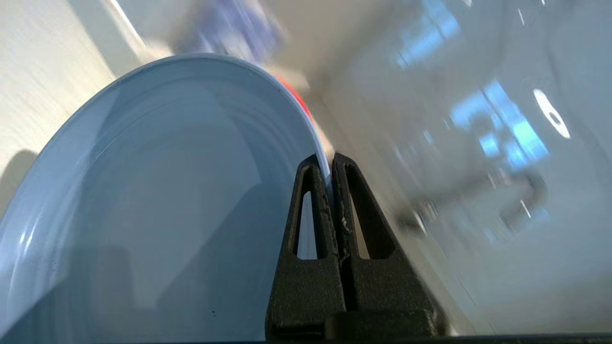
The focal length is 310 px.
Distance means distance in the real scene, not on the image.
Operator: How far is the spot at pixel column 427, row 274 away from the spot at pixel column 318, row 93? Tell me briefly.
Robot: Just about 59.4 cm.
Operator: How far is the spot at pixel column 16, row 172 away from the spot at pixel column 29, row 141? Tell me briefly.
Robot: Just about 3.5 cm.
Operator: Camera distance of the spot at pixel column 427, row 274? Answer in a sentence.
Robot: I'd say 83.6 cm.
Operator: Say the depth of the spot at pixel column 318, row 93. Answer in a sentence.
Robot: The depth is 92.4 cm.
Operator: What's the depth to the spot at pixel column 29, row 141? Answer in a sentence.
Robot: That's 26.4 cm.
